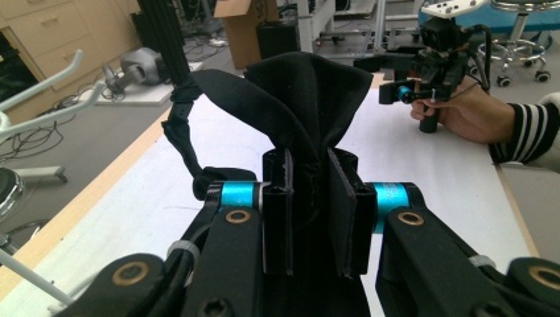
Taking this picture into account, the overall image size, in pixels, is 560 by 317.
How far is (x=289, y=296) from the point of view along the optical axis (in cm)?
8.8

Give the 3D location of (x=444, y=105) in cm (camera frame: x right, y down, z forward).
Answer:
(20.0, -6.5, 34.7)

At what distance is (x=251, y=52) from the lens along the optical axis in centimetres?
223.6

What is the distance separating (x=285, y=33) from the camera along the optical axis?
203.1 centimetres

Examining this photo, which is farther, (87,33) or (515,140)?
(87,33)

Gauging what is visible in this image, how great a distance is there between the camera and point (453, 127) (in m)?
0.40

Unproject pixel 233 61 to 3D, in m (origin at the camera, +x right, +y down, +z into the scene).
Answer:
(-0.385, -0.793, 2.342)

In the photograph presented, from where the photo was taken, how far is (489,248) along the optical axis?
26.8 centimetres

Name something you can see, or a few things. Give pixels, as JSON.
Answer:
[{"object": "black cloth", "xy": [311, 99]}]

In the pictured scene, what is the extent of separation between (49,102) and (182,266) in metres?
2.92

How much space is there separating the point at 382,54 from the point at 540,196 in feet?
3.48

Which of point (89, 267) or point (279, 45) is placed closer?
point (89, 267)

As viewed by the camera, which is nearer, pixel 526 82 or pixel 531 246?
pixel 531 246

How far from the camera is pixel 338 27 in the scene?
8.956 feet

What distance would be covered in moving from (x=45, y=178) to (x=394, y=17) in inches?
118.01

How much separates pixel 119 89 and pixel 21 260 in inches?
87.07

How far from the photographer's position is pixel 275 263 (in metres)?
0.09

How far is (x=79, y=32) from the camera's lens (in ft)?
8.03
